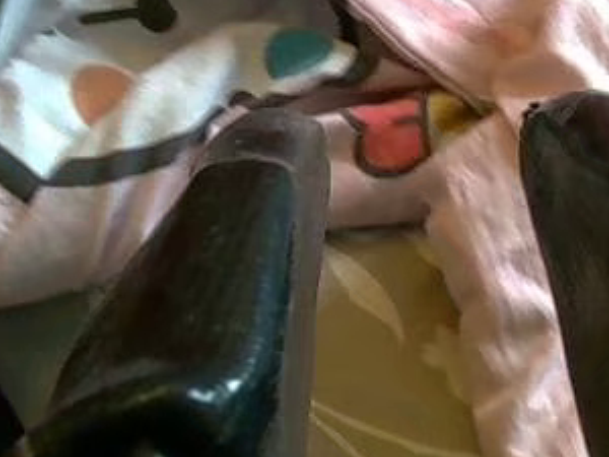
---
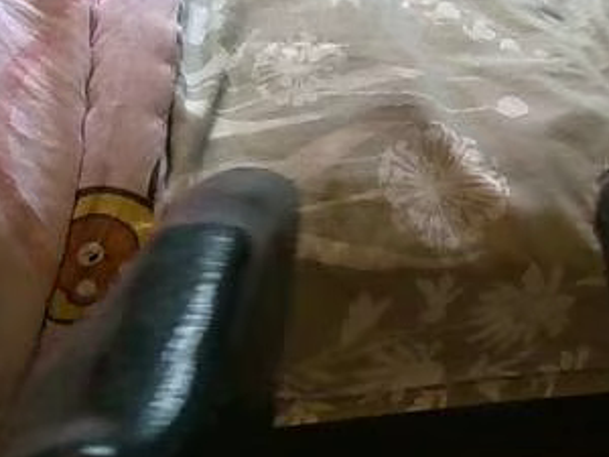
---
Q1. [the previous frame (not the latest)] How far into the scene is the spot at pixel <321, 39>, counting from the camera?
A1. 332 mm

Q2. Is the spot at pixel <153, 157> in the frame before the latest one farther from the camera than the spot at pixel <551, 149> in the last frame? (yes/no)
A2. No

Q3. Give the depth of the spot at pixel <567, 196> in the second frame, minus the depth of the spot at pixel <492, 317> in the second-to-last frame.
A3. 253 mm

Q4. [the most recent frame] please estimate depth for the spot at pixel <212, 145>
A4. 508 mm

